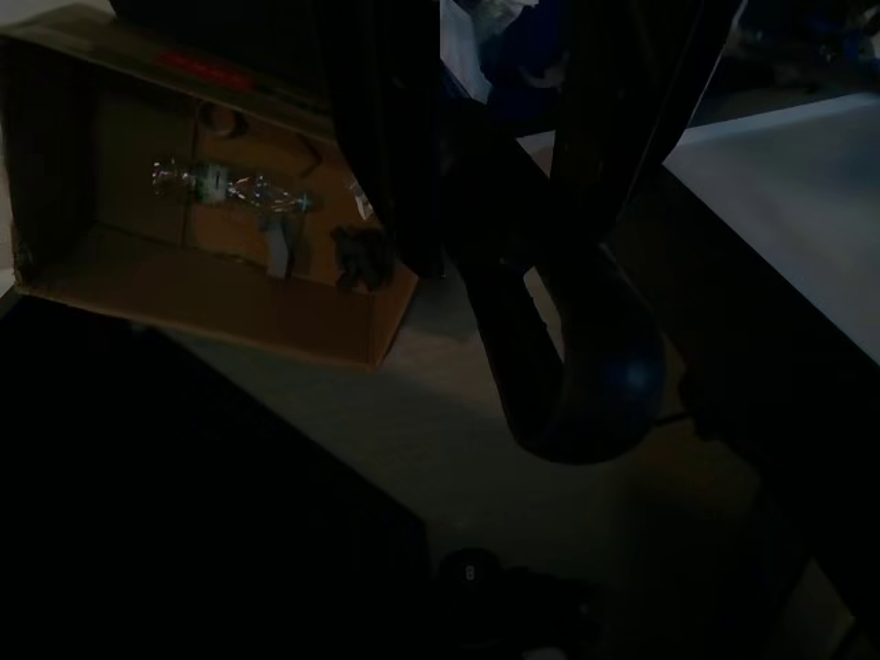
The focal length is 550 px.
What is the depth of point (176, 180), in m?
0.670
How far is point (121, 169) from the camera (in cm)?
66.3
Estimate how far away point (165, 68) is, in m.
0.506
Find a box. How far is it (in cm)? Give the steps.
Pixel: (102, 99)
Opposite edges: (171, 327), (229, 65)
Apparent size = √((229 - 171)² + (327 - 65)²) = 268 px
True size ≈ 30.2 cm
Distance = focal length × true size / apparent size = 550 × 30.2 / 268 = 62.0 cm
